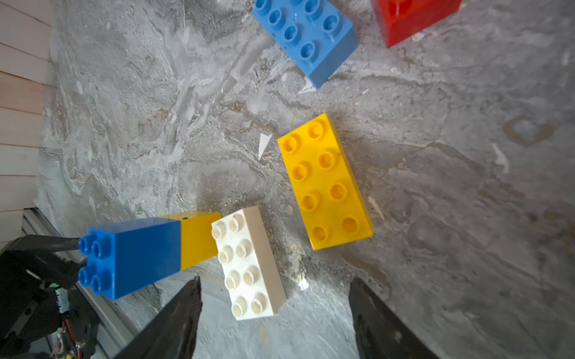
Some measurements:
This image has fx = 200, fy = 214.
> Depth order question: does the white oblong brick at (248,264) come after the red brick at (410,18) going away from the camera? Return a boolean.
true
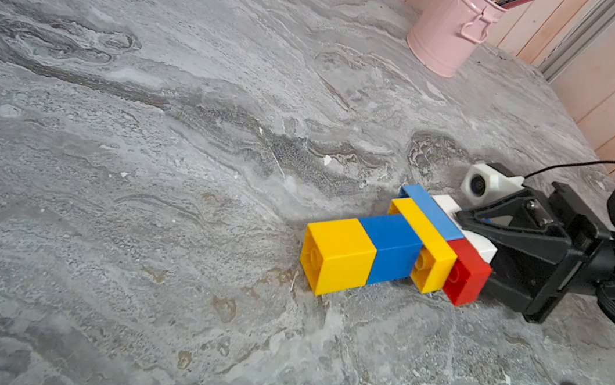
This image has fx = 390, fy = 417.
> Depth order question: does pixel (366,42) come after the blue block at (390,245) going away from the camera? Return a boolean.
true
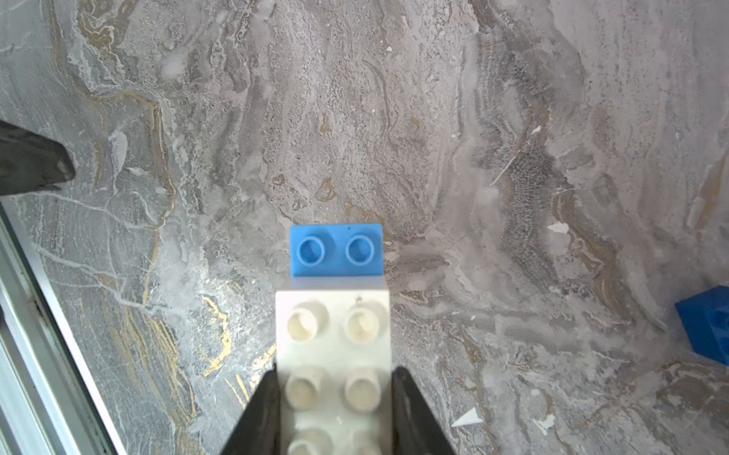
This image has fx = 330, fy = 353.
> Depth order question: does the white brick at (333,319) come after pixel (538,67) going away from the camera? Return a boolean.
false
